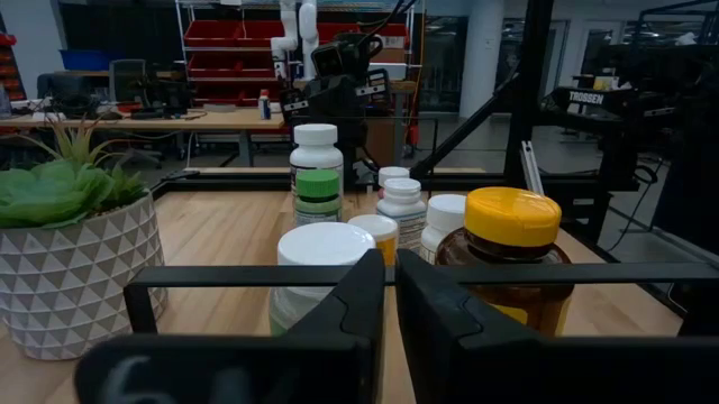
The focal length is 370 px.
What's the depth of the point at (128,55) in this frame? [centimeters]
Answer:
393.7
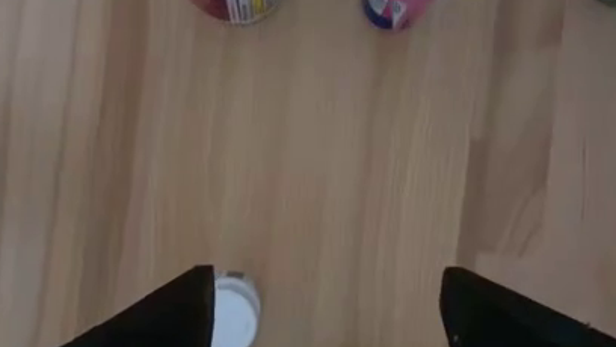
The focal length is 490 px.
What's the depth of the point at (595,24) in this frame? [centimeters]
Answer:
37.5
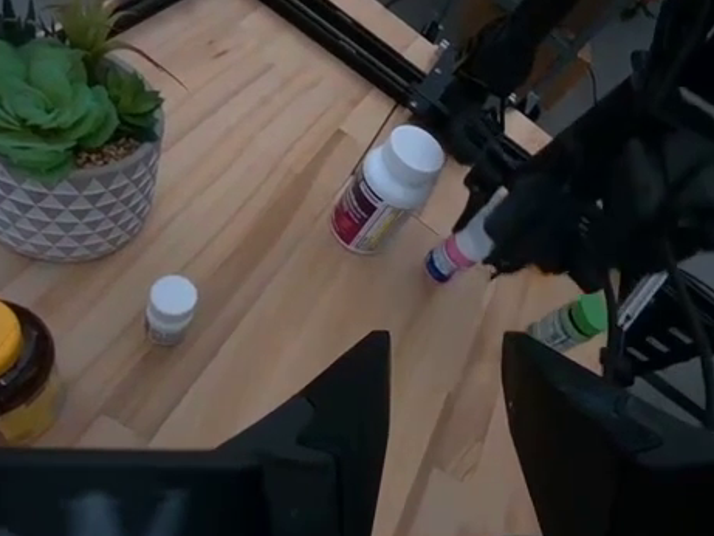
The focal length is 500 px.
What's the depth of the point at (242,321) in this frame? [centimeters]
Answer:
43.5
